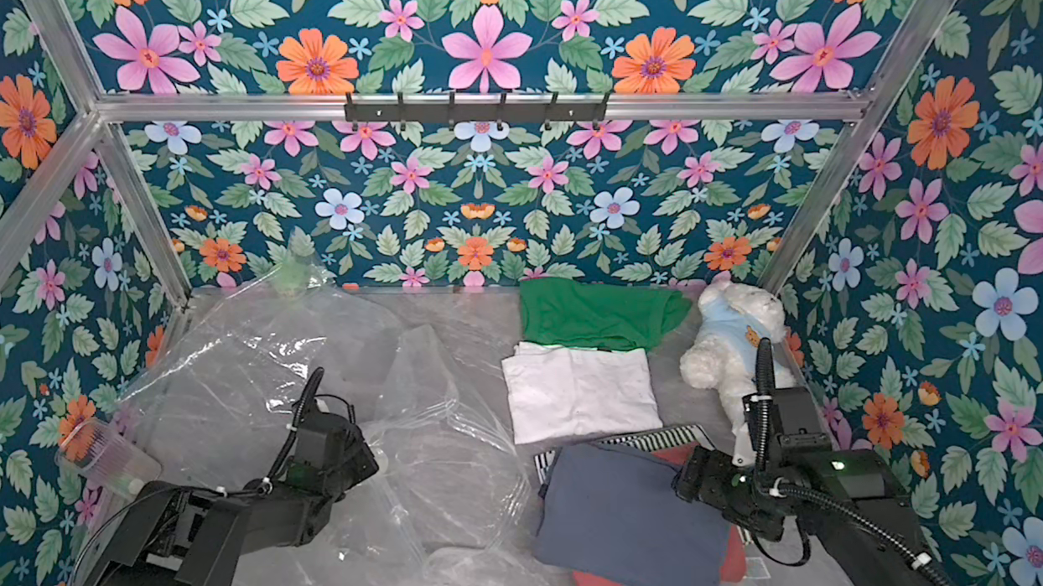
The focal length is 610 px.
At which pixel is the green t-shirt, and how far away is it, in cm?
(568, 312), 117.6 cm
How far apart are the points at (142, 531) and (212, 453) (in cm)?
51.9
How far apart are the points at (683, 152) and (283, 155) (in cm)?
67.3
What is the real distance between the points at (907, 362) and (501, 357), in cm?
61.6
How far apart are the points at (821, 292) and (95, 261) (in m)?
1.25
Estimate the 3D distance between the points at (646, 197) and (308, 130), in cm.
59.7
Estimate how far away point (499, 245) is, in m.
1.18
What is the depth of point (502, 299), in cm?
121.7
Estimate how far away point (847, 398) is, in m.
1.04
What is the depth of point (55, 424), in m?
0.90
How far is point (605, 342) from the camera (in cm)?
111.8
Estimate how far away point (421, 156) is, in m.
1.04
